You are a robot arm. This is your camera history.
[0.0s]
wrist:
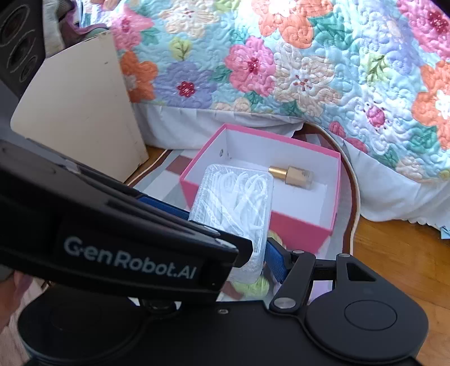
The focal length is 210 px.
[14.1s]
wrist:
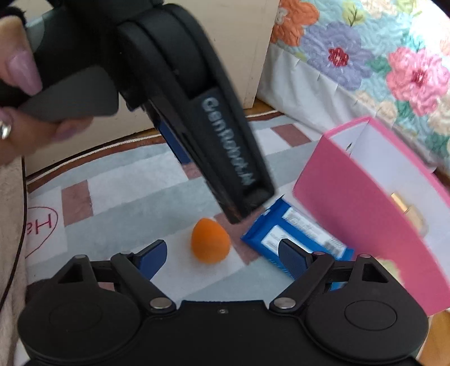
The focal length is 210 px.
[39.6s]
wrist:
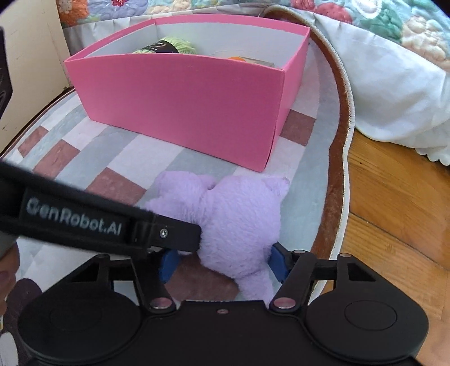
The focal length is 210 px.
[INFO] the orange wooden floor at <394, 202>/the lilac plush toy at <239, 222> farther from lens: orange wooden floor
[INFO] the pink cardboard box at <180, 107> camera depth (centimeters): 17.2
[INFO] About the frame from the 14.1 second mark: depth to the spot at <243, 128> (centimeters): 6.6
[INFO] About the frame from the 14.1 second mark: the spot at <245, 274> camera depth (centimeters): 21.1
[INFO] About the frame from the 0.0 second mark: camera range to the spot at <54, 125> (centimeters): 28.9
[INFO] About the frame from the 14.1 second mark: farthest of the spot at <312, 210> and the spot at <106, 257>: spot at <312, 210>
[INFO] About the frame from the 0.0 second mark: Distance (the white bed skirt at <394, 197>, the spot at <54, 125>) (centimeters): 70.0
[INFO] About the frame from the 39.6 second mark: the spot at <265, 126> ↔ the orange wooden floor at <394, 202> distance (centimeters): 18.8
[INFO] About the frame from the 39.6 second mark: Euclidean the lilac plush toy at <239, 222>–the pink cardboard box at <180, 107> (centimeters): 11.5
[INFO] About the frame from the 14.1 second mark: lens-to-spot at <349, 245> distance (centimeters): 23.0
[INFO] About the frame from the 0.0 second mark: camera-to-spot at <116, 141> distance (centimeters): 45.4
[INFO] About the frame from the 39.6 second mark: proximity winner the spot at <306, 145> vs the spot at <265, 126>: spot at <265, 126>
